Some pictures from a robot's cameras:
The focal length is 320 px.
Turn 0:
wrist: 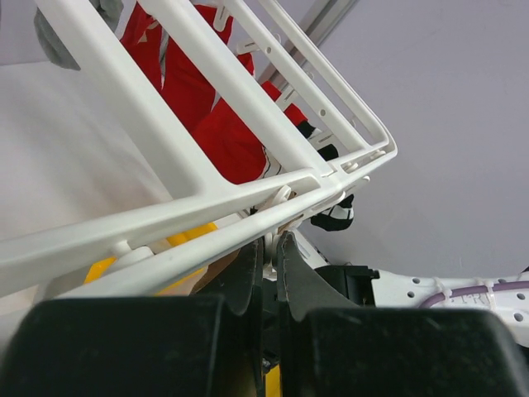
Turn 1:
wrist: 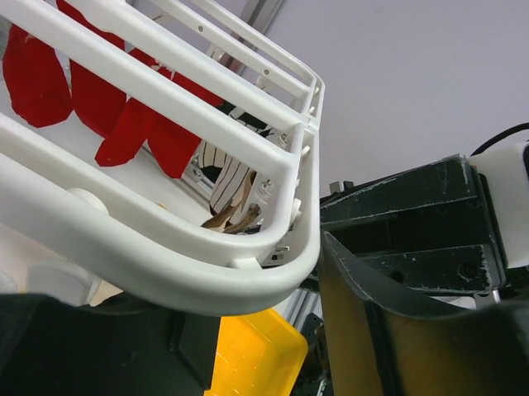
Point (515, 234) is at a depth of 15.9 centimetres.
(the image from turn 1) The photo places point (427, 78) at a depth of 55.2 centimetres.
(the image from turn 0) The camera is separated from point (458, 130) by 56.5 centimetres.
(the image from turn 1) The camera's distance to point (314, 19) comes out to 57.4 centimetres.
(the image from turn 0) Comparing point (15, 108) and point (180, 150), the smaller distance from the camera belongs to point (180, 150).
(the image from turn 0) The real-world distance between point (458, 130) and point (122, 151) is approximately 61.4 centimetres.
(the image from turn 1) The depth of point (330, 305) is 10.8 centimetres.
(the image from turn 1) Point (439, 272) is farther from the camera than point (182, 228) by 7.0 centimetres.
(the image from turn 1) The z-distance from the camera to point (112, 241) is 6.9 centimetres.
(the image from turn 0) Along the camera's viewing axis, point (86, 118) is 61.3 centimetres out.
